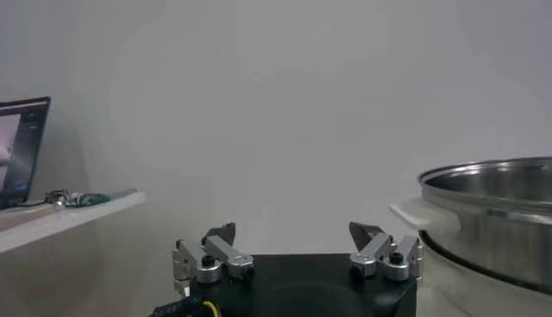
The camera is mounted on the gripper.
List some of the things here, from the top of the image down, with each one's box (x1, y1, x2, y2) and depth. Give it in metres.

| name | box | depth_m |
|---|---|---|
| black laptop | [0, 97, 51, 209] | 0.646 |
| stainless steel pot | [418, 158, 552, 294] | 0.235 |

